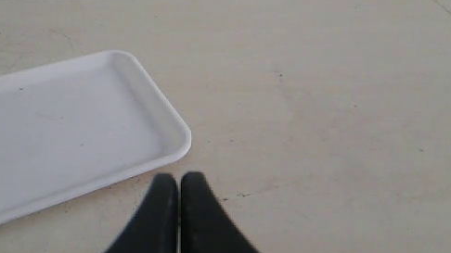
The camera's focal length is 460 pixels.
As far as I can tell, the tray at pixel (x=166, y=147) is 39.6 cm from the camera.
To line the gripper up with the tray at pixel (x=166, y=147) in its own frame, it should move 1.0 cm to the left and 12.1 cm down.
